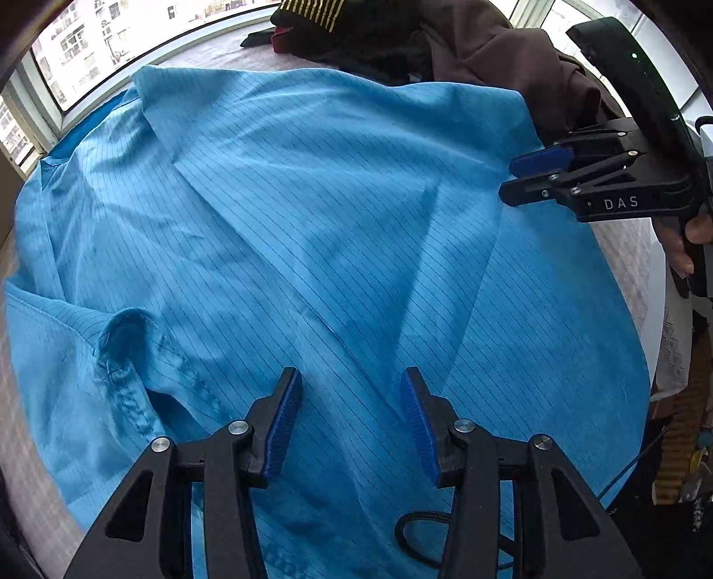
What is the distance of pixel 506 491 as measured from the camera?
10.8cm

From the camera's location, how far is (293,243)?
138 mm

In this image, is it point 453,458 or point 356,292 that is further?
point 356,292

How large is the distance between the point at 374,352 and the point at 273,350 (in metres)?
0.05

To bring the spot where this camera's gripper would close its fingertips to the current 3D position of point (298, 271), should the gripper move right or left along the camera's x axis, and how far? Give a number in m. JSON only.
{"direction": "left", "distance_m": 0.026}

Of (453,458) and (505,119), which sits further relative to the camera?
(505,119)

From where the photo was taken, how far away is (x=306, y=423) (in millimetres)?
117

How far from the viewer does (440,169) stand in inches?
6.89

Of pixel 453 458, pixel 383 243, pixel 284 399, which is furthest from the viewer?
pixel 383 243

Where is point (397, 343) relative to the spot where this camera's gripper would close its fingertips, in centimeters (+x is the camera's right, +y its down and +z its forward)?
(2.3, -1.3, 0.6)

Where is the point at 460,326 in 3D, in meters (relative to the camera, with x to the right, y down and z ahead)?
(0.059, 0.014, 0.141)

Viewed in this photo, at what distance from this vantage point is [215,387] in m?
0.11

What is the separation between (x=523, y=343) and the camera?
140 millimetres

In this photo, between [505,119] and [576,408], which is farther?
[505,119]

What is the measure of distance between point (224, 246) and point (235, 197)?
0.107 feet

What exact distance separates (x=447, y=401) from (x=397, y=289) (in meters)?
0.07

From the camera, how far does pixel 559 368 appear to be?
13.4 centimetres

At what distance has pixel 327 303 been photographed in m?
0.13

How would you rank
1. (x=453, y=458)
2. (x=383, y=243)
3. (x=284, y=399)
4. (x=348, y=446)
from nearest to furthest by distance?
(x=453, y=458) → (x=284, y=399) → (x=348, y=446) → (x=383, y=243)

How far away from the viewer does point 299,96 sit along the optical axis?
164 millimetres

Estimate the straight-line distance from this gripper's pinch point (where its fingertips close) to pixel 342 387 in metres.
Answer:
0.01

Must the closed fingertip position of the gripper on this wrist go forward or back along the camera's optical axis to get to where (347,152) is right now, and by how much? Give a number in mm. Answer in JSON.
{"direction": "forward", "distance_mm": 33}

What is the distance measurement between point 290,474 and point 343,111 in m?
0.23

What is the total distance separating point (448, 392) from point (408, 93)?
214 millimetres

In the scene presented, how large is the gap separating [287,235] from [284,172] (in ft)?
0.16

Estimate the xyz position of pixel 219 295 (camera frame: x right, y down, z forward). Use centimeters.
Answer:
(-6.6, -0.3, 12.5)

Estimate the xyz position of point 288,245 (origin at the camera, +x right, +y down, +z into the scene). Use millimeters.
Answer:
(-32, -28, 137)
